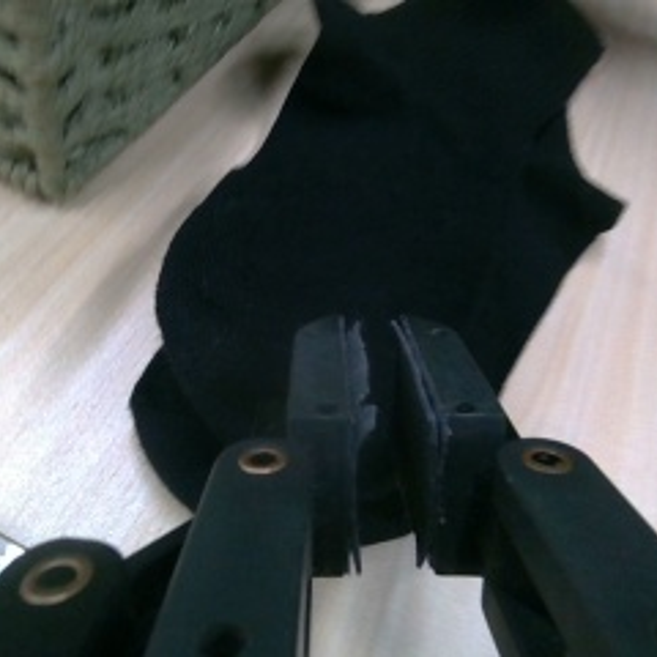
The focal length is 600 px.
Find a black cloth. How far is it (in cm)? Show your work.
Position in the image: (409, 206)
Endpoints: (238, 170), (524, 342)
Size in the image = sqrt((524 - 238)^2 + (342 - 170)^2) = 334 px
True size: about 9.9 cm
Distance from the camera = focal length * true size / size in the image = 600 * 9.9 / 334 = 17.8 cm
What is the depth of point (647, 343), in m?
0.190
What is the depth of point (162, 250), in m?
0.157
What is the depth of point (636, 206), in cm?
22.7
